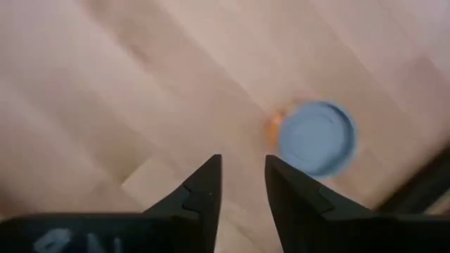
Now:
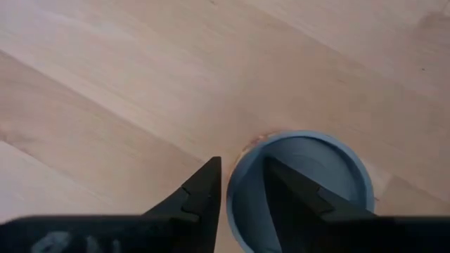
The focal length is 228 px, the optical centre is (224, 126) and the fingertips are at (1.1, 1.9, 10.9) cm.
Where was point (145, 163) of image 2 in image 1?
[228, 104]
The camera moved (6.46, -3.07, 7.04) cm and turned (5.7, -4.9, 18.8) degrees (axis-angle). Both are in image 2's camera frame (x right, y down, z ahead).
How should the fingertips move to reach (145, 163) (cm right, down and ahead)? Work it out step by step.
Match in image 1: (228, 104)
Lens distortion: small
Without the rotation = (228, 104) rotated by (-5.7, 4.9, -18.8) degrees = (244, 123)
Disparity in x = 244 - 145 = 99 px
Pixels from centre = 244 - 224 = 20 px
Depth = (focal length * move right - pixels from centre * move ahead) / disparity = (228 * 6.46 - 20 * 7.04) / 99 = (1472.88 - 140.8) / 99 = 1332.08 / 99 = 13.5 cm
Right of the camera = (x - centre x) * depth / focal length = (145 - 224) * 13.5 / 228 = -4.7 cm
Down from the camera = (y - centre y) * depth / focal length = (163 - 126) * 13.5 / 228 = 2.2 cm
Offset = (right, down, depth) - fingertips = (-4.7, 2.2, 13.5) - (1.1, 1.9, 10.9) = (-5.8, 0.3, 2.6) cm
Between the fingers? no
